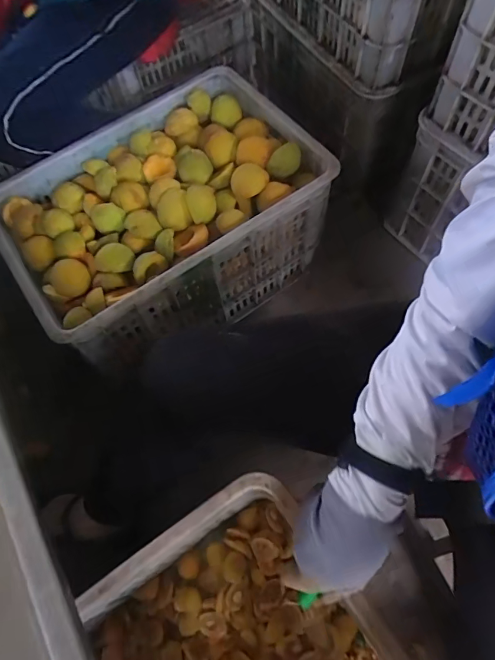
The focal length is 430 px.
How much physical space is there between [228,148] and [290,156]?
111 millimetres

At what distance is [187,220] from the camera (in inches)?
26.61

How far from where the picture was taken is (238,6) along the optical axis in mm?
784

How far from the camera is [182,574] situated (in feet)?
1.867

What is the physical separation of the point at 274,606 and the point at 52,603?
319mm

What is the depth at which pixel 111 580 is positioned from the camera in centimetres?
45.1

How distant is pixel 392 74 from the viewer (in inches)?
27.64

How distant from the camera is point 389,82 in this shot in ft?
2.347

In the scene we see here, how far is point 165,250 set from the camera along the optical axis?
660 mm

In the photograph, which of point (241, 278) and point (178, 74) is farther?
point (178, 74)

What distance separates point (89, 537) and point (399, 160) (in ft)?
2.941

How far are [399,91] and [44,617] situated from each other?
0.851 meters

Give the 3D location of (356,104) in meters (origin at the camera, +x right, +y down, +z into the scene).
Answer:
(0.209, -0.434, 0.828)

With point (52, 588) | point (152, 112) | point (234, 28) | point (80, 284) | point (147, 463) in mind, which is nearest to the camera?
point (52, 588)

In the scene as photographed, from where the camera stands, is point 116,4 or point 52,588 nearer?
point 52,588

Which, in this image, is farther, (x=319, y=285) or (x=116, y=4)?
(x=319, y=285)

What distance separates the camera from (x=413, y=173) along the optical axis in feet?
2.703

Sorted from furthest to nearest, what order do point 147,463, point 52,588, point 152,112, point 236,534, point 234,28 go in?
point 234,28 > point 152,112 > point 236,534 > point 147,463 > point 52,588

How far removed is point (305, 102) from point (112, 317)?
0.640 metres

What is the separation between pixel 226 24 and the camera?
2.609ft

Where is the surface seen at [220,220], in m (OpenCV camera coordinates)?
(-0.045, -0.176, 0.686)

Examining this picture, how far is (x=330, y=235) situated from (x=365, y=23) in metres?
0.378

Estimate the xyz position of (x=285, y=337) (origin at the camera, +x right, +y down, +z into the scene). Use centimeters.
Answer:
(4.1, 0.8, 46.8)
